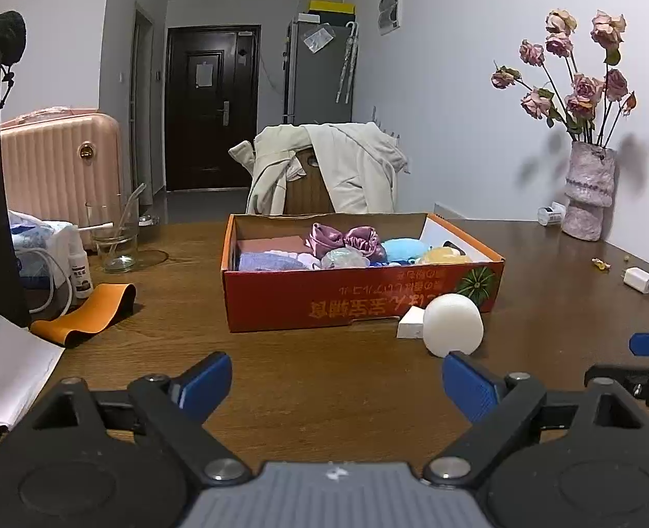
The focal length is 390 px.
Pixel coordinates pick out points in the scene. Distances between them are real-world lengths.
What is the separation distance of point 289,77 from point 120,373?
3.078 m

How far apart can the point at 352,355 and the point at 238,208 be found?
3.638 metres

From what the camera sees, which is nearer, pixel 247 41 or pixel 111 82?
pixel 111 82

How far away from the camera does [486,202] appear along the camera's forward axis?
138.7 cm

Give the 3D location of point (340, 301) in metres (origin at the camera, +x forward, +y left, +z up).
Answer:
(0.408, -0.017, -0.040)

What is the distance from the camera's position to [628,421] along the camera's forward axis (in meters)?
0.069

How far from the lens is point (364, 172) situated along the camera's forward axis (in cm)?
130.1

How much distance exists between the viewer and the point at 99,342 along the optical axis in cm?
36.0

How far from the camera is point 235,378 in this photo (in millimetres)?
329

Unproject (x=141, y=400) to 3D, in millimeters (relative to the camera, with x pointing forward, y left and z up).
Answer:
(84, 45, -33)

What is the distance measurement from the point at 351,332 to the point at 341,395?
102mm

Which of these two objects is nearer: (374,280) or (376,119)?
(374,280)

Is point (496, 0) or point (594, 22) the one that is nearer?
point (594, 22)

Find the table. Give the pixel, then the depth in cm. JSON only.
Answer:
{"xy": [341, 382], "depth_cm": 33.3}

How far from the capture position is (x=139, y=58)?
3279mm

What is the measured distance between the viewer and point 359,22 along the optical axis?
108.69 inches

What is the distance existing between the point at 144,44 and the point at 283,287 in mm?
4219

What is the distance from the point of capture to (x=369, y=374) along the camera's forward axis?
344 mm
